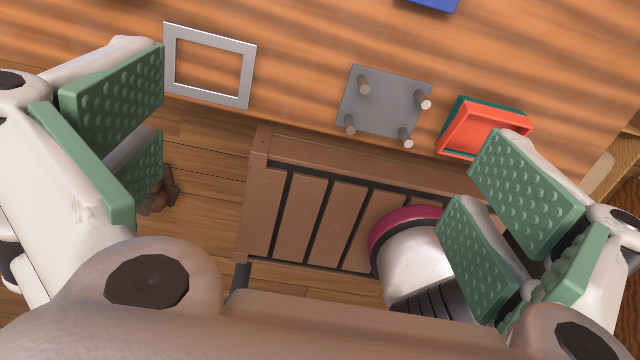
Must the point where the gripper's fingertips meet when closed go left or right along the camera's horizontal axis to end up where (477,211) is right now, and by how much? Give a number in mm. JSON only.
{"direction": "right", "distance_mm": 58}

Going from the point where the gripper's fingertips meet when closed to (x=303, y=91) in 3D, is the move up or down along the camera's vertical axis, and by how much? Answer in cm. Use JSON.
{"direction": "up", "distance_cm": 13.8}

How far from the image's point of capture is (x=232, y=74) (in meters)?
0.563

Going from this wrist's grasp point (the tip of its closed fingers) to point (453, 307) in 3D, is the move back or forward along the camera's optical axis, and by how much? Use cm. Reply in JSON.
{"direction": "forward", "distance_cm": 33.3}

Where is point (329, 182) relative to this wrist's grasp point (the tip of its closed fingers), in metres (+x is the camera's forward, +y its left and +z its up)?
(0.474, -0.016, -0.015)

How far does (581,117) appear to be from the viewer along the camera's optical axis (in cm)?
61.9

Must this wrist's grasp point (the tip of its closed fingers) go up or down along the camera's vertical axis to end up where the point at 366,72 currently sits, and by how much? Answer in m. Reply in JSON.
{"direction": "up", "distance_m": 0.162}

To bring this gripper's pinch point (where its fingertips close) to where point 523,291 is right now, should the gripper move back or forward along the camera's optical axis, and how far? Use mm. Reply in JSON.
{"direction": "back", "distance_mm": 27}

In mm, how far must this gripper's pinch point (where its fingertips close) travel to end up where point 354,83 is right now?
466

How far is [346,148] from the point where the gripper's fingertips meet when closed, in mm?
528

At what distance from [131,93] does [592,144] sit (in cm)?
79.1

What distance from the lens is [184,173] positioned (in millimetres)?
1583

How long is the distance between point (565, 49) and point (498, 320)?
2.000ft

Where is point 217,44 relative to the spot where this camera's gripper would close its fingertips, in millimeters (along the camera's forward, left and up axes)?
(400, 157, 196)

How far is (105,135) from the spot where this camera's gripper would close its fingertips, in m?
0.069

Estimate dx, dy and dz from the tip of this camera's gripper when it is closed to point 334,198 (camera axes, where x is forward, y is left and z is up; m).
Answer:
(0.482, -0.025, -0.043)

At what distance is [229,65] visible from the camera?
1.820ft

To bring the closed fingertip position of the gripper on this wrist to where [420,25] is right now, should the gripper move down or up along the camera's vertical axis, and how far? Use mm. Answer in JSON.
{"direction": "up", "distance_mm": 224}

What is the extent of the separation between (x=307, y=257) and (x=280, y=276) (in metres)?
1.352

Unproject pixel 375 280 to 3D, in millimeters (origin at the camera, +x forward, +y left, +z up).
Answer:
(737, -118, -213)
